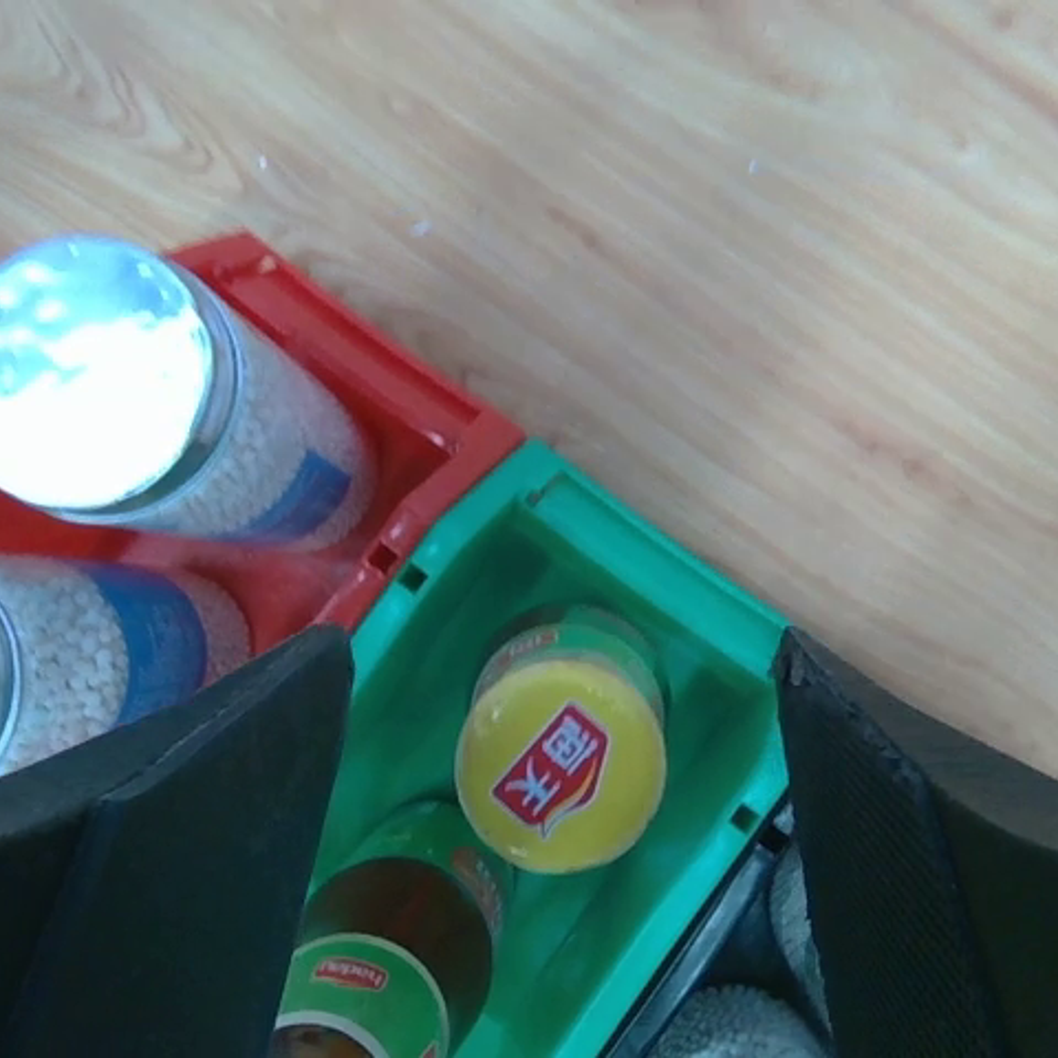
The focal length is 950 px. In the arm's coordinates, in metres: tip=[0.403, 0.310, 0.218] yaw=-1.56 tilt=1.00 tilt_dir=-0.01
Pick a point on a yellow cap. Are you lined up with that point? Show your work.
Yellow cap: at (563, 732)
Where the gripper would land if lowered vertically: (562, 650)
Offset right in the image ≈ 0.001 m
Offset up in the image ≈ -0.022 m
Image right, in the arm's axes = (cos(yaw), sin(yaw)) = (cos(-1.56), sin(-1.56)) = (0.011, -1.000)
Image up, in the arm's axes = (-sin(yaw), cos(yaw)) = (1.000, 0.011)
Move = offset right × image right + offset up × image up = 0.001 × (0.011, -1.000) + (-0.022) × (1.000, 0.011) = (-0.022, -0.001) m
New position = tip + move = (0.403, 0.310) + (-0.022, -0.001) = (0.381, 0.309) m
Distance to move = √((-0.022)² + (-0.001)²) = 0.022 m
Lined up (within 0.02 m)? 0.022 ≥ 0.02, so no
